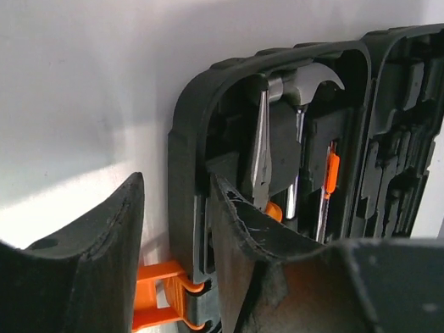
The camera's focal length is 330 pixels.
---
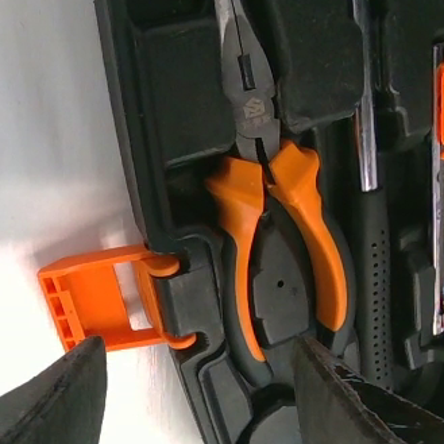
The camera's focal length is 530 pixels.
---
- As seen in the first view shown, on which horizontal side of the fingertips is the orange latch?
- left
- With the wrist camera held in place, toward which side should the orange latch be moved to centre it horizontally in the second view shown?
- right
